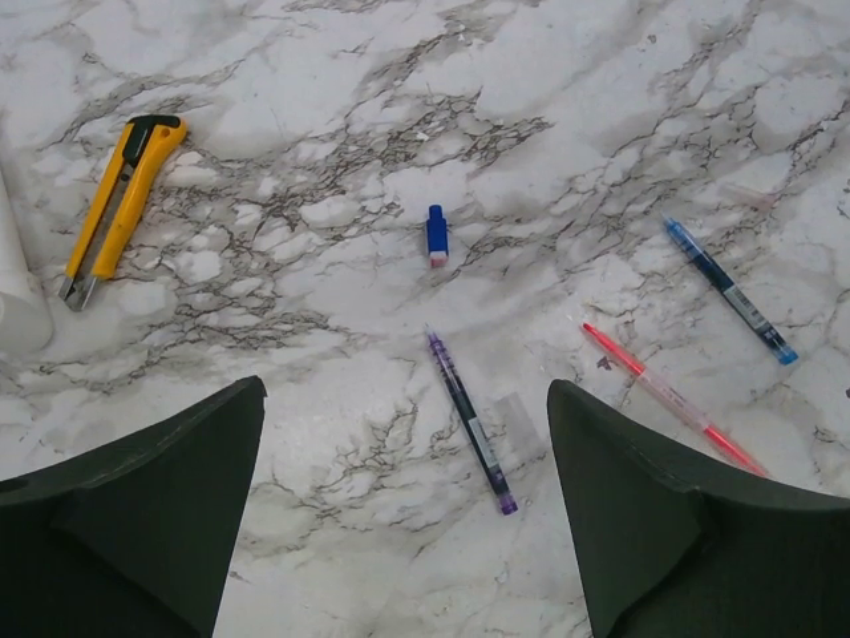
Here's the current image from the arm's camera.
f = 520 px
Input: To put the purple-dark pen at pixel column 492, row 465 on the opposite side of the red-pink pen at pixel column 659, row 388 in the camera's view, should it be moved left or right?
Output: Right
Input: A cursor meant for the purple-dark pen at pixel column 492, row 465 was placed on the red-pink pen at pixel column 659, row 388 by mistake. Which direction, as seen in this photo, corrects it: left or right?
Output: Left
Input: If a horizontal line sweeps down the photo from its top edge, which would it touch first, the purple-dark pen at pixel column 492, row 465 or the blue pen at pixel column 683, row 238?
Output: The blue pen
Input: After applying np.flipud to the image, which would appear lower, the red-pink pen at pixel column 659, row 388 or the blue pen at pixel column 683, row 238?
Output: The blue pen
